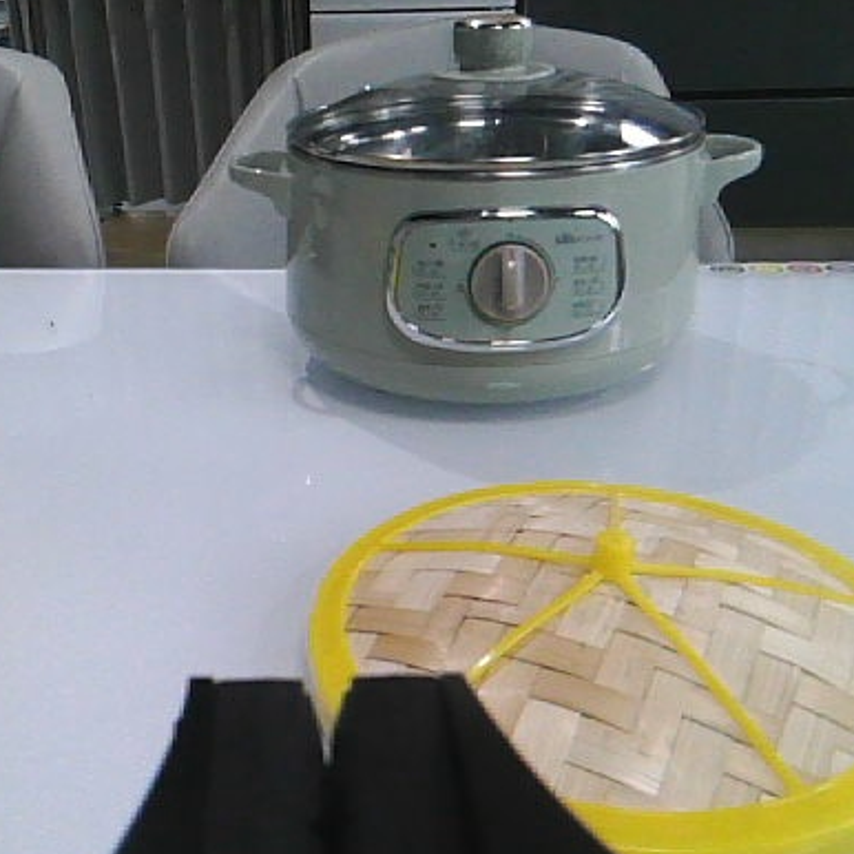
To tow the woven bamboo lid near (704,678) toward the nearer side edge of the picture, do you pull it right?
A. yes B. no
A
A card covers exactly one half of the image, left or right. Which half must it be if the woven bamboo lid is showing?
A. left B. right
A
